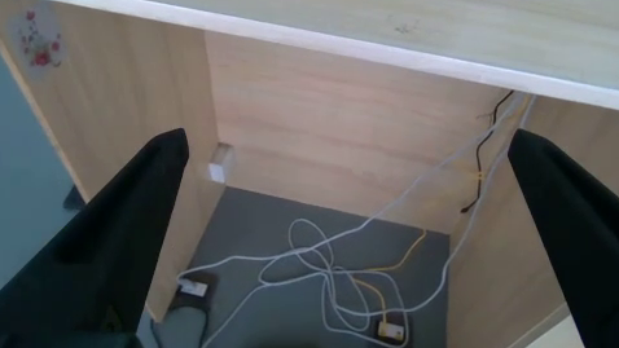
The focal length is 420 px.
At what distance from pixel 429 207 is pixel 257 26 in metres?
0.96

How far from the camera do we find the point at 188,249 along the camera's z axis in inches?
47.66

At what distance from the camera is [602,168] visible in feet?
1.96

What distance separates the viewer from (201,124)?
1054 millimetres

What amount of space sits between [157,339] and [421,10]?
104.5 centimetres

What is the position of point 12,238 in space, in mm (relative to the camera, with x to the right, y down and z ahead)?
(-881, 193, 1310)

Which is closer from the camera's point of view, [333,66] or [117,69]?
[117,69]

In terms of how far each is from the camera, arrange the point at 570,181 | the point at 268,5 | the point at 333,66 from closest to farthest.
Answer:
the point at 570,181
the point at 268,5
the point at 333,66

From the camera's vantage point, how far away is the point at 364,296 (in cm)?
119.7

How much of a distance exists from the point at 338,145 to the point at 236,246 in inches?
17.36

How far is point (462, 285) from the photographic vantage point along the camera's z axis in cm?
108.8

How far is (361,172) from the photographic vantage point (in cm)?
118.1

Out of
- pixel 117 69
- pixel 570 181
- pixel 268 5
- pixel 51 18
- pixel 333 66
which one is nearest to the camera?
pixel 570 181

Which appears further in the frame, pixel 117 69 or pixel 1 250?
pixel 1 250

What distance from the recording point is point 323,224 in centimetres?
131.3

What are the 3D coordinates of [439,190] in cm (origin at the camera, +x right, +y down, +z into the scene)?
(36.4, 4.7, 115.3)

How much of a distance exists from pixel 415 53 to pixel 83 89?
1.655ft

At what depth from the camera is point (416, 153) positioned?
1.07 metres

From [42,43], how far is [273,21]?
35.0 centimetres

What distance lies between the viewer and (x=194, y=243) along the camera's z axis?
4.084ft

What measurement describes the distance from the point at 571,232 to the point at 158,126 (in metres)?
0.85

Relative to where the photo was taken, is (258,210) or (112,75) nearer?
(112,75)

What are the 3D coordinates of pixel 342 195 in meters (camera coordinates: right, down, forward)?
(0.110, 0.067, 1.285)
